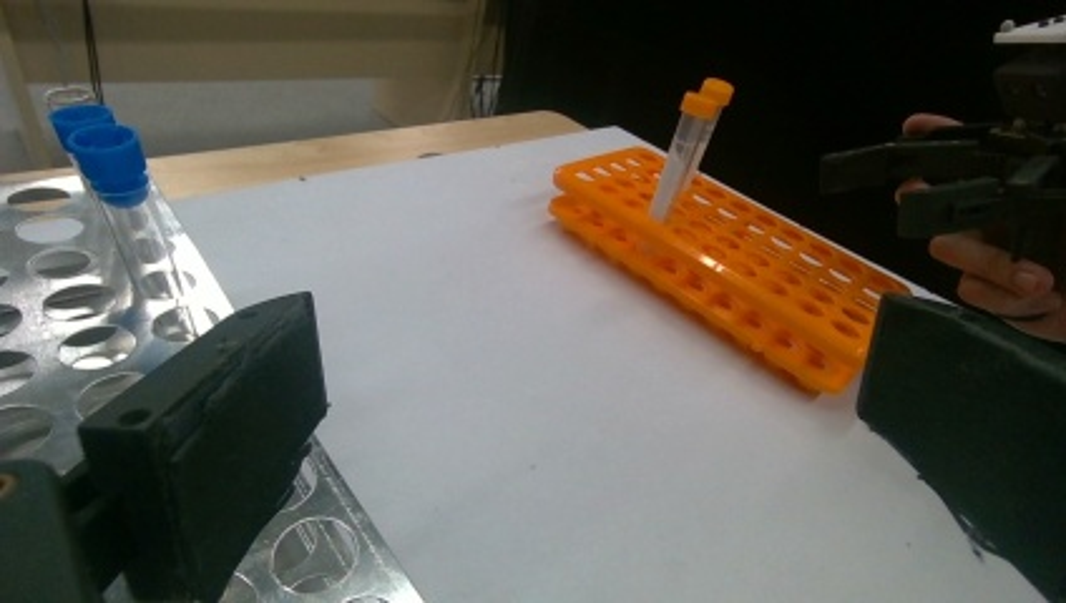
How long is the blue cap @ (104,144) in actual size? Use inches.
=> It's 0.9 inches long.
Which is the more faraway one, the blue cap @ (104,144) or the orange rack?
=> Probably the orange rack.
